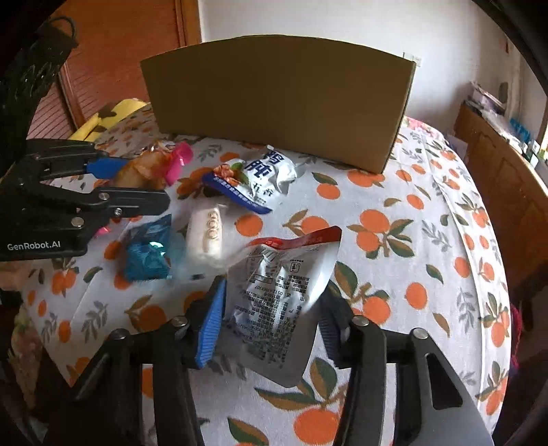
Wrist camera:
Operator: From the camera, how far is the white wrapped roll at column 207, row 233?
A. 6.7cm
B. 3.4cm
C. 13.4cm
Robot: C
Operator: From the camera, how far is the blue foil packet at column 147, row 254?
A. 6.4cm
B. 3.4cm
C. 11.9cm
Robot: C
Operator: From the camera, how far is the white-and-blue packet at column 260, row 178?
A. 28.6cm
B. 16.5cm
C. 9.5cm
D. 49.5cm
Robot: B
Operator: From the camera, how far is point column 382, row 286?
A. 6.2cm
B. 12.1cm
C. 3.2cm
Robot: B
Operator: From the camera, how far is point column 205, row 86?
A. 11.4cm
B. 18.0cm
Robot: B
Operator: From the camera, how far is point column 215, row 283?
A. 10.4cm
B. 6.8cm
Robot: A
